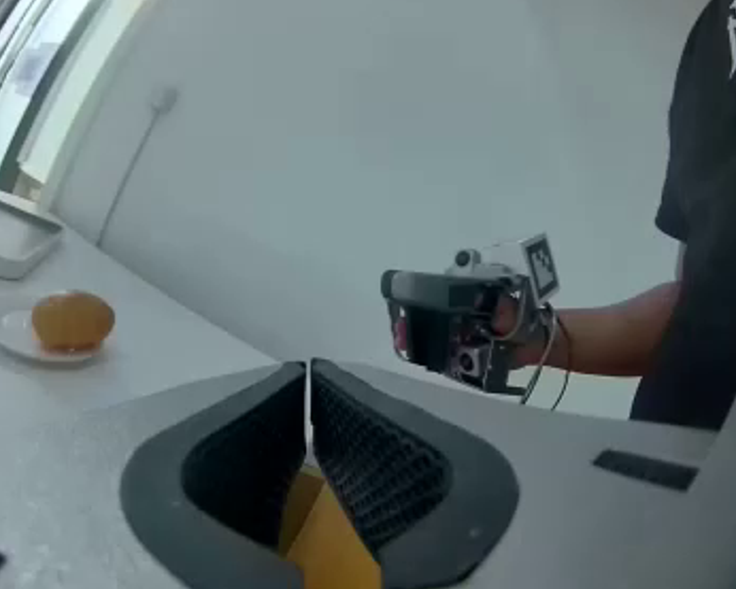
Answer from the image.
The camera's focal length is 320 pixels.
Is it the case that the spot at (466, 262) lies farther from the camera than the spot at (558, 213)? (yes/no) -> No
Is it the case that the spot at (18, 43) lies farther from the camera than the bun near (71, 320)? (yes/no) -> Yes
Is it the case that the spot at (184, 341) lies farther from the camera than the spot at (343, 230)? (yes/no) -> No
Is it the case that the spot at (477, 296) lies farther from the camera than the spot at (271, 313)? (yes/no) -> No
